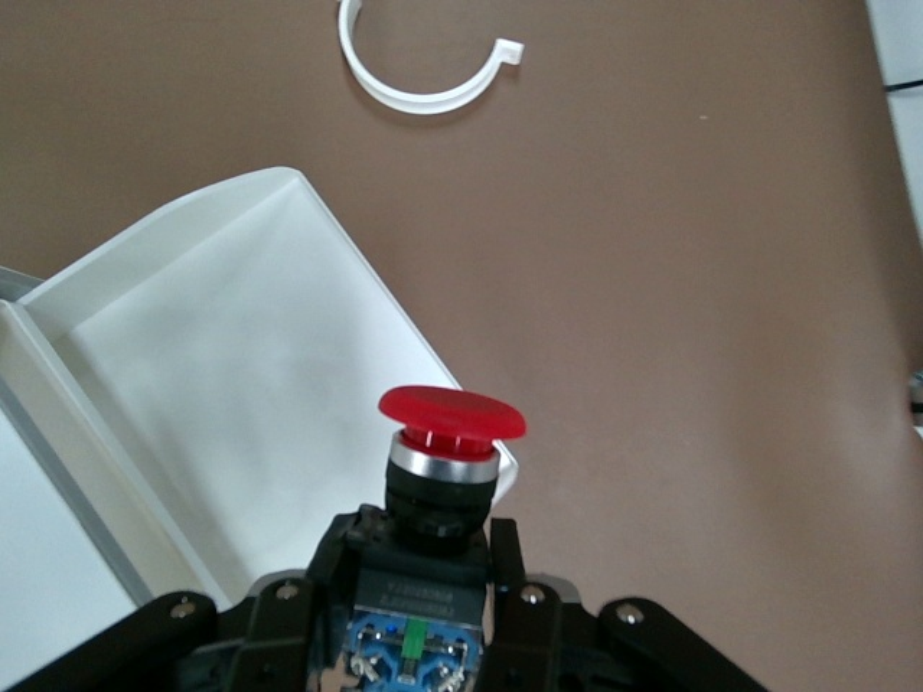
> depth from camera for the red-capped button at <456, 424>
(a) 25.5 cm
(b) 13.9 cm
(b) 13.9 cm
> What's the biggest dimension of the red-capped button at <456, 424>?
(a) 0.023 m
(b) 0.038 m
(b) 0.038 m
